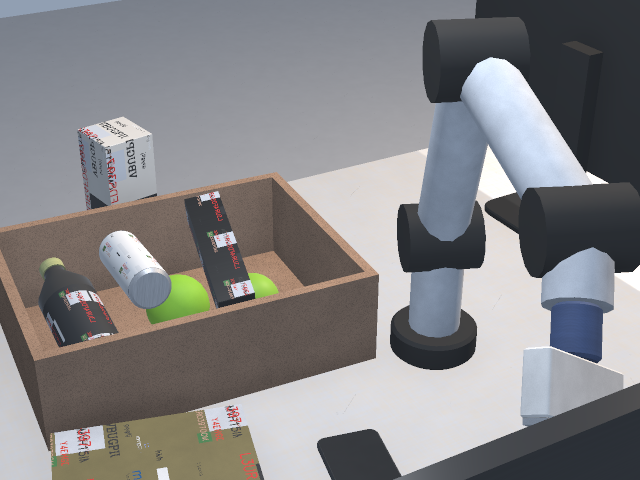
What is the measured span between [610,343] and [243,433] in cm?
49.2

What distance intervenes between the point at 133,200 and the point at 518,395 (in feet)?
1.866

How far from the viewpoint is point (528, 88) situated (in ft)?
3.258

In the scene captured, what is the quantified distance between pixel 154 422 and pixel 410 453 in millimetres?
278

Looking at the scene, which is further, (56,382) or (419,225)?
(419,225)

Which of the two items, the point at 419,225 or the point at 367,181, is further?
the point at 367,181

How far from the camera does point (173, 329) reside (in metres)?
1.140

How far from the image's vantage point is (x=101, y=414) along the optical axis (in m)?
1.150

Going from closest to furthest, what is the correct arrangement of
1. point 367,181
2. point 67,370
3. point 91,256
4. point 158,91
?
point 67,370 → point 91,256 → point 367,181 → point 158,91

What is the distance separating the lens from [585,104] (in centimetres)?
145.3

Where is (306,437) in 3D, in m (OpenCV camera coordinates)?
(-0.015, 0.217, 1.163)

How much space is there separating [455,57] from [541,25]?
0.575 m

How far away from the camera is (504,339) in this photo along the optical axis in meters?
1.327

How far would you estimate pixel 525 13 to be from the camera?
1.546 m

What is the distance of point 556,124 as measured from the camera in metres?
1.508

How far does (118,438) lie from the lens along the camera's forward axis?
3.657ft

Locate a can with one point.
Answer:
(135, 270)

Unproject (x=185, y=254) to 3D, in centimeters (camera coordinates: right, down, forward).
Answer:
(-18.4, 2.0, 144.9)
